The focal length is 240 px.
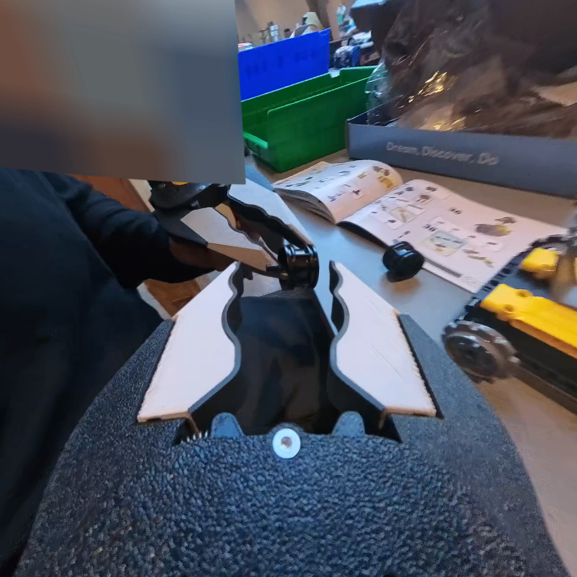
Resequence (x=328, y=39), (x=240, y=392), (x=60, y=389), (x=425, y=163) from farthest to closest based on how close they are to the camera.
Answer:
1. (x=328, y=39)
2. (x=425, y=163)
3. (x=60, y=389)
4. (x=240, y=392)

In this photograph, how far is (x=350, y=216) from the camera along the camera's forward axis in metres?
0.30

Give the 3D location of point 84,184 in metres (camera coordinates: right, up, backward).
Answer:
(-0.264, 0.135, -0.314)

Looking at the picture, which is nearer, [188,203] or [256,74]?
[188,203]

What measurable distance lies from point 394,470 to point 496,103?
17.23 inches

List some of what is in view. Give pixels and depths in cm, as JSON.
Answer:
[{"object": "open instruction booklet", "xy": [406, 215], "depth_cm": 27.6}, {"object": "dark crinkled bag", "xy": [468, 68], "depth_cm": 32.5}]

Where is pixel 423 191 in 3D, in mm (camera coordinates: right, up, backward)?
(167, 119, -299)

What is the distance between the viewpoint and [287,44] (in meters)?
0.64

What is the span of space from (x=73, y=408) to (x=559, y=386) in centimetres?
30.7

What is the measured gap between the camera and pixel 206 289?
0.11 meters

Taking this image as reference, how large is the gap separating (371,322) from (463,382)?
3.2 cm

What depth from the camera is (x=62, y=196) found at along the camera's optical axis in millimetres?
277

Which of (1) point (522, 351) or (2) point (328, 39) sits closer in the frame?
(1) point (522, 351)

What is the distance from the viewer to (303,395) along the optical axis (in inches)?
7.53

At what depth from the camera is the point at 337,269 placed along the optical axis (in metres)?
0.12

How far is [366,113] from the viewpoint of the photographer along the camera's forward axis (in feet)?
1.39

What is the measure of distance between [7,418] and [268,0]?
293.53 inches

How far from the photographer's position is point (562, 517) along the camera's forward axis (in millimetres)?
110
